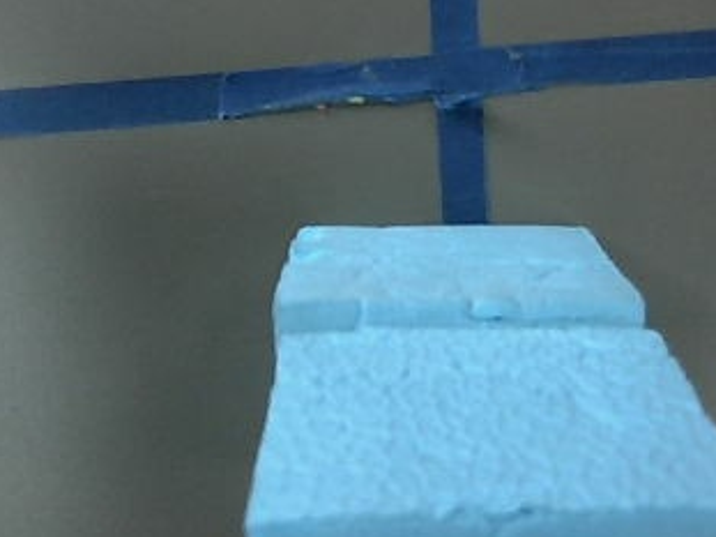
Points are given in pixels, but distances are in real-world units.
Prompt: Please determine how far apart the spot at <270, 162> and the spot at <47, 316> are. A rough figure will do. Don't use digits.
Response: Six centimetres

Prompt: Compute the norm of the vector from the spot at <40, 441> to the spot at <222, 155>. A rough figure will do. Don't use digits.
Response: Seven centimetres

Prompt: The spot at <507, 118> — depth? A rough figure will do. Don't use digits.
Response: Twenty-two centimetres

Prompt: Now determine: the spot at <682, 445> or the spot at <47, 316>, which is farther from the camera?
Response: The spot at <47, 316>

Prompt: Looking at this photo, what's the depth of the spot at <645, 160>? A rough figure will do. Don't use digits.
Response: Twenty-two centimetres

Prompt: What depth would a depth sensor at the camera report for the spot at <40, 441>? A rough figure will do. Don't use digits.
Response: Twenty-four centimetres

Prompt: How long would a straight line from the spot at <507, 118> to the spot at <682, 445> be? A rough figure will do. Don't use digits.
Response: Ten centimetres

